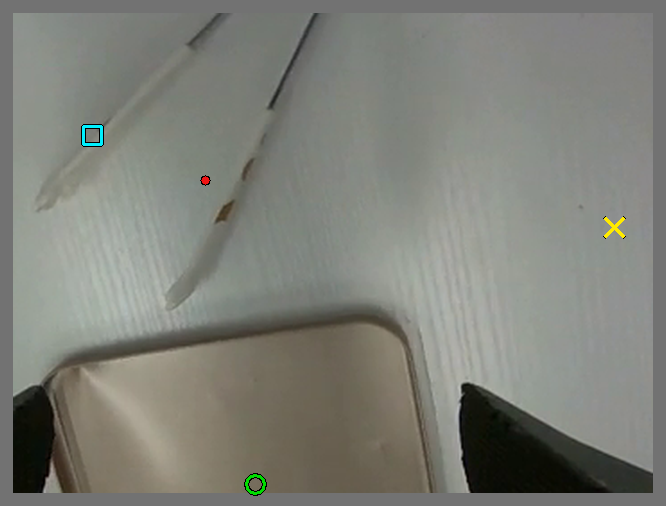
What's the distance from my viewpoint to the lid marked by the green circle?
That's 34.6 centimetres.
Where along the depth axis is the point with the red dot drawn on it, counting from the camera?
The depth is 31.3 centimetres.
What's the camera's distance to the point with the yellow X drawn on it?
Around 31.3 centimetres.
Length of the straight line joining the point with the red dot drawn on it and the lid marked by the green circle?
Straight line: 15.4 centimetres.
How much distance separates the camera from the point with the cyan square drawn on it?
30.9 centimetres.
